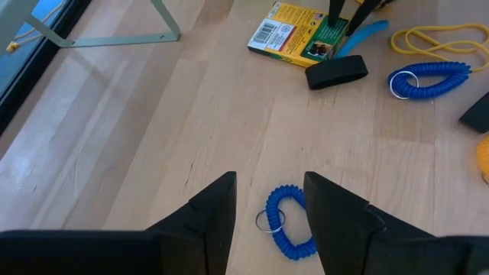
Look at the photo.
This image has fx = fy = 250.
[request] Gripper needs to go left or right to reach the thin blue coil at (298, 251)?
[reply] Right
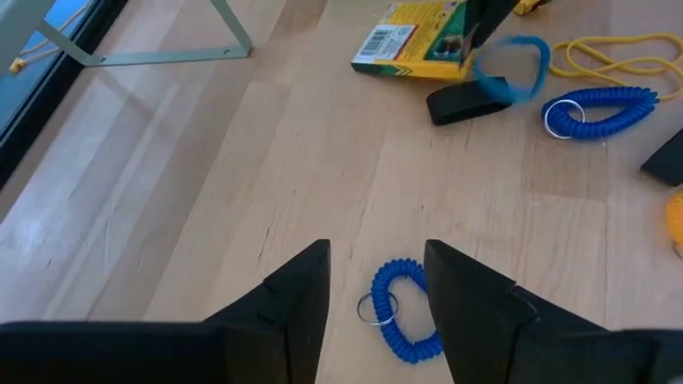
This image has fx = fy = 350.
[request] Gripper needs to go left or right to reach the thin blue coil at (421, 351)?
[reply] Right
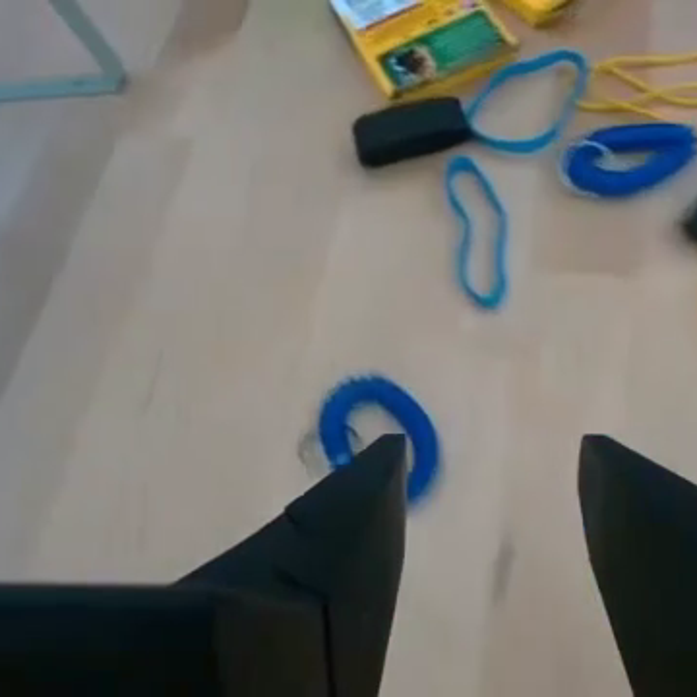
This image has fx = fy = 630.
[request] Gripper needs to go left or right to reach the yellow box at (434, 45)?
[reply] Left
